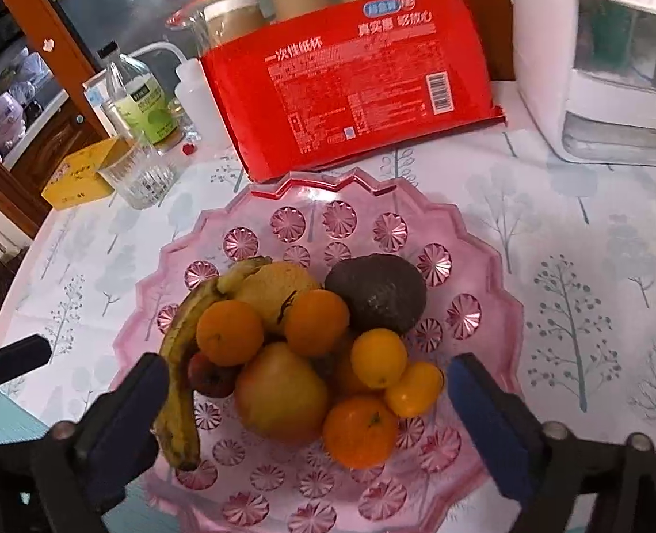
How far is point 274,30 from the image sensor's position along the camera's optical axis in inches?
10.28

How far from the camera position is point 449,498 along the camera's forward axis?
0.139m

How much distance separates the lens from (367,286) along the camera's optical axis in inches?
8.43

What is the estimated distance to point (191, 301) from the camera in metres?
0.226

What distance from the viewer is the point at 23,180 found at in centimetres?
93.9

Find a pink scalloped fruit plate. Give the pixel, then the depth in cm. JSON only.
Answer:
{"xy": [365, 216], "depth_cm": 26.8}

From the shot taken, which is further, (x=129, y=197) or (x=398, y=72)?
(x=129, y=197)

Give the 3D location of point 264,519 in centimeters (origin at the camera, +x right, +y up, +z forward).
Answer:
(-3.5, -15.0, 16.7)

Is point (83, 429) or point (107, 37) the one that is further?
point (107, 37)

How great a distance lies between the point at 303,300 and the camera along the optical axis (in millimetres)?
201

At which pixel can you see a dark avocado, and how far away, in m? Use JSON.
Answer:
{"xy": [379, 291], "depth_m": 0.210}

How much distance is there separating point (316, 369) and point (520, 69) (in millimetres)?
382

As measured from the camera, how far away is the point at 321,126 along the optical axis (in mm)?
318

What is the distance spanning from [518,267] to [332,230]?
0.158 m

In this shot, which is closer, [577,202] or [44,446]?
[44,446]

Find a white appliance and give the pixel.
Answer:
(611, 32)

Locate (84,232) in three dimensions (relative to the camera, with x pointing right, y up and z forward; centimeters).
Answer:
(-36.8, 5.0, 44.1)

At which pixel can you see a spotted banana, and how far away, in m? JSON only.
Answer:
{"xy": [180, 354], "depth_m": 0.218}

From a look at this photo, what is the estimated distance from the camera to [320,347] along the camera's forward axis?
19.7 cm

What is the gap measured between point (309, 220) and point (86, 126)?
1.554 meters

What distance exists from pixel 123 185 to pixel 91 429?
1.325 feet

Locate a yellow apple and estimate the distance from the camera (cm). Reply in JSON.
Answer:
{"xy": [281, 395], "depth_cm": 18.8}
